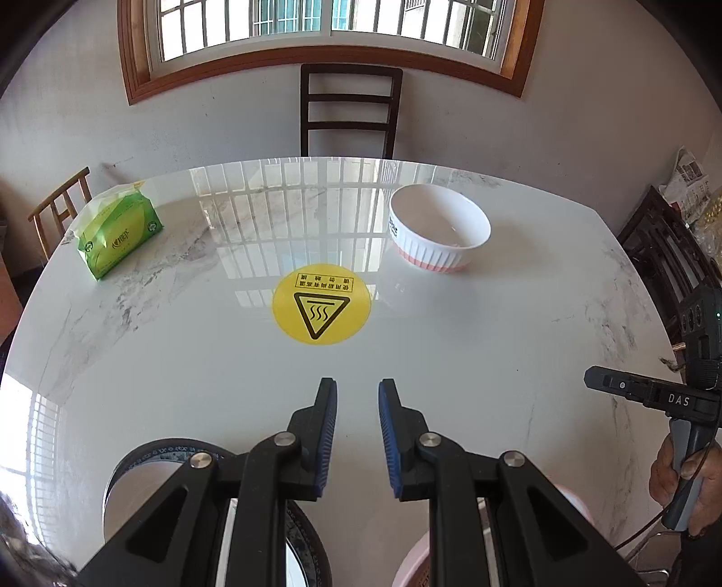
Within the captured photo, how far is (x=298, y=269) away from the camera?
0.292 m

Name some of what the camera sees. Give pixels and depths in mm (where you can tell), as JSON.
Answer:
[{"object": "pink plate", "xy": [413, 565]}, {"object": "dark-rimmed floral plate", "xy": [149, 470], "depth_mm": 132}, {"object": "dark chair", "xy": [349, 126], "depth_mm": 824}, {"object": "yellow hot-surface sticker", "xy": [321, 304], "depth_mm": 269}, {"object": "wooden chair", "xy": [66, 187]}, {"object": "green tissue pack", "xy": [118, 233]}]

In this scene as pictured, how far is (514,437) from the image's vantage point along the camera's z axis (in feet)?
0.668

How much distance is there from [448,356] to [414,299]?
0.226 feet

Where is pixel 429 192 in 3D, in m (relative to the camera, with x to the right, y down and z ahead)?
(0.088, -0.144, 0.301)

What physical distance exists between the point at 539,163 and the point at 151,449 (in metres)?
1.535

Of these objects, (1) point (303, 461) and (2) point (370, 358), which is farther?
(2) point (370, 358)

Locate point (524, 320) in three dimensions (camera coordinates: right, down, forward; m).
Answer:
(0.193, 0.009, 0.276)

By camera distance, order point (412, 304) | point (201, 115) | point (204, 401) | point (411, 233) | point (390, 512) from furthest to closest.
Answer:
point (201, 115)
point (412, 304)
point (411, 233)
point (204, 401)
point (390, 512)

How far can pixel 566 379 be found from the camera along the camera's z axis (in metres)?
0.237

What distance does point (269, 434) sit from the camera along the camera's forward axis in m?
0.198

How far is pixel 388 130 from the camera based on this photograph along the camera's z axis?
2.748ft

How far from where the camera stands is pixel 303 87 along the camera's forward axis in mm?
678

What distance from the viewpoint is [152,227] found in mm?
303

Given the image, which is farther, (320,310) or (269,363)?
(320,310)

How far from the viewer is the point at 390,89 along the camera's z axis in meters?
0.730

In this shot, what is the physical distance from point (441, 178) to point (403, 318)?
1.024 feet

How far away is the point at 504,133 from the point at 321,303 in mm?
1152
